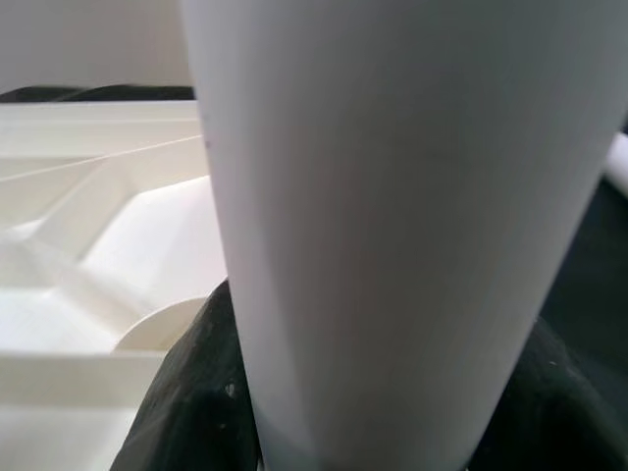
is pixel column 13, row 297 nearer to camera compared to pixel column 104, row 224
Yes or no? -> Yes
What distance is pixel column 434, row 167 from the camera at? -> 45 mm
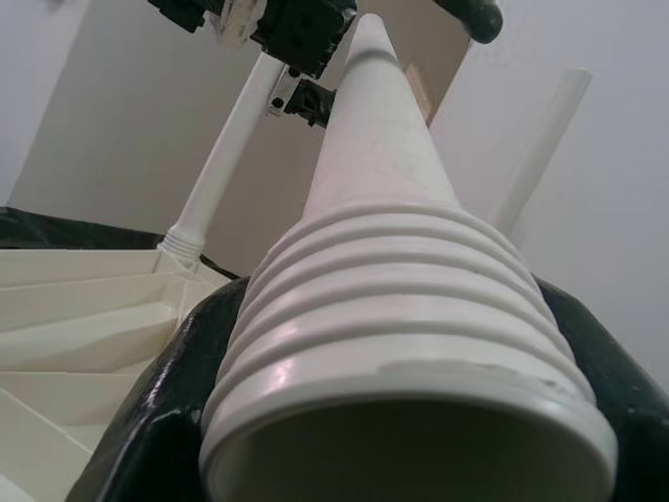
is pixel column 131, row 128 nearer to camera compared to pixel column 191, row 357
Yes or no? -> No
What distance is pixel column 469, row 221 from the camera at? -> 60 mm
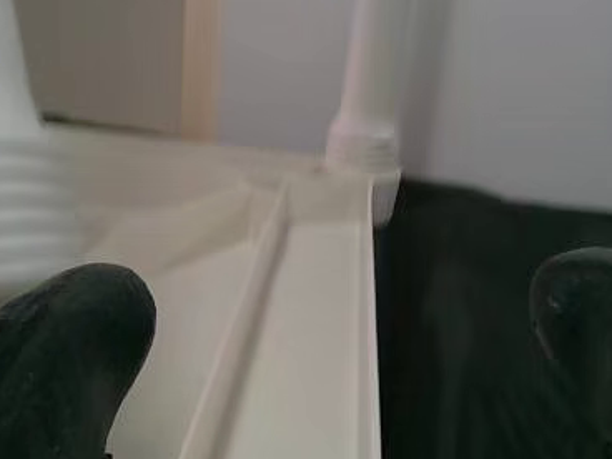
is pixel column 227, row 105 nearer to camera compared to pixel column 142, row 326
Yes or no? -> No
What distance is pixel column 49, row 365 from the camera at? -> 71 mm
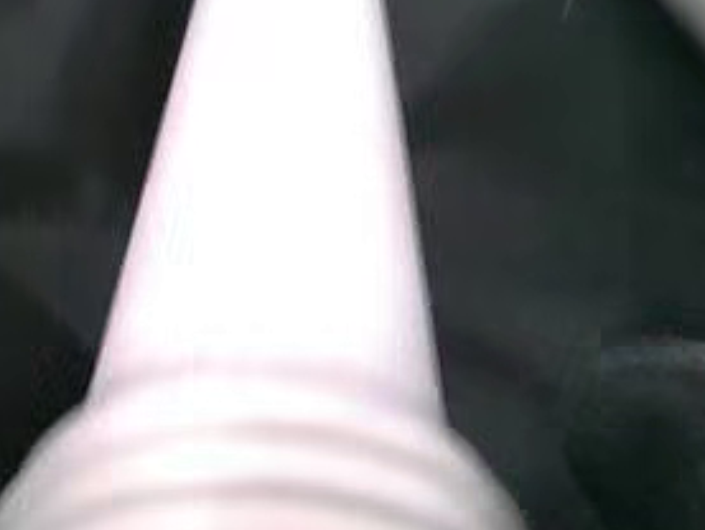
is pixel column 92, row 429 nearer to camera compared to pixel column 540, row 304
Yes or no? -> Yes
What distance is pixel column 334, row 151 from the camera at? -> 116 mm
